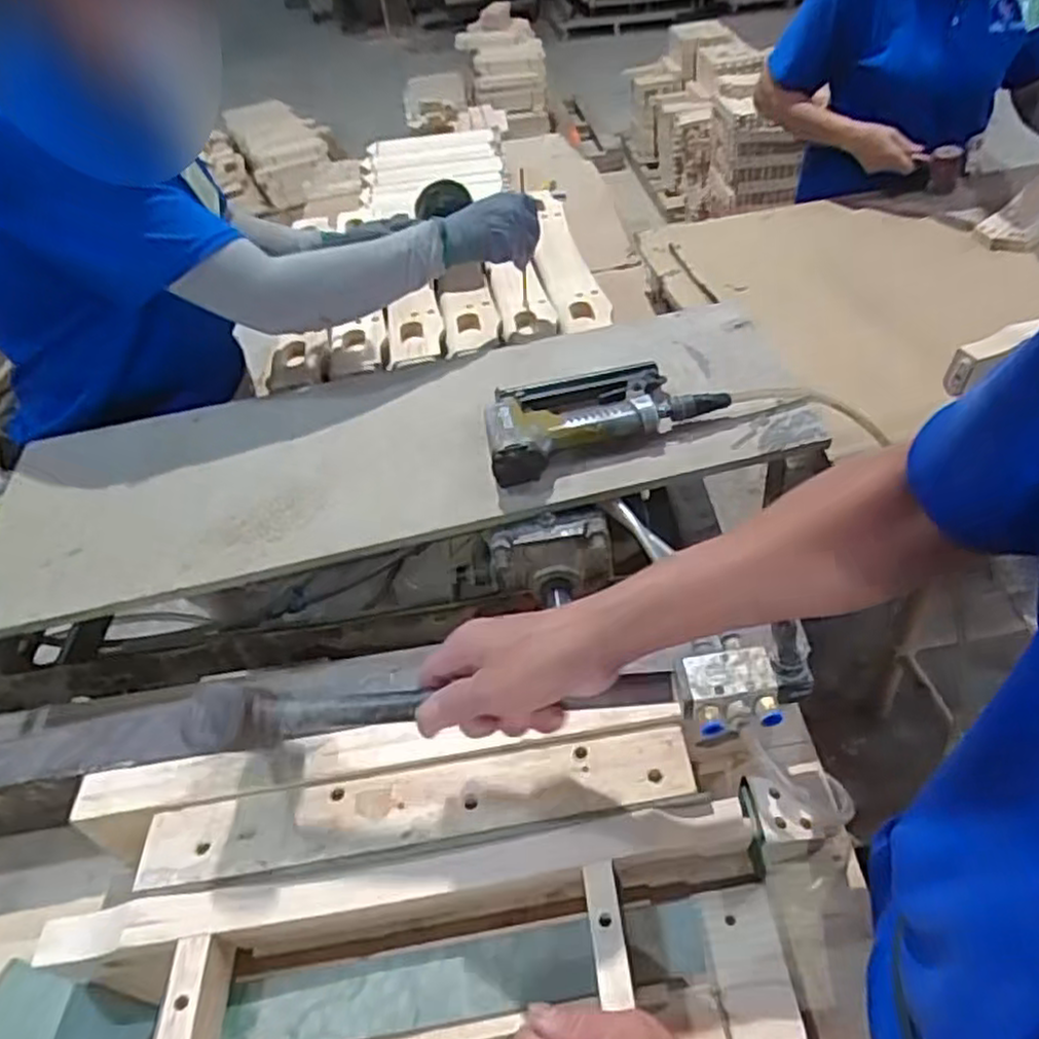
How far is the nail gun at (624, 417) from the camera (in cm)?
76.9
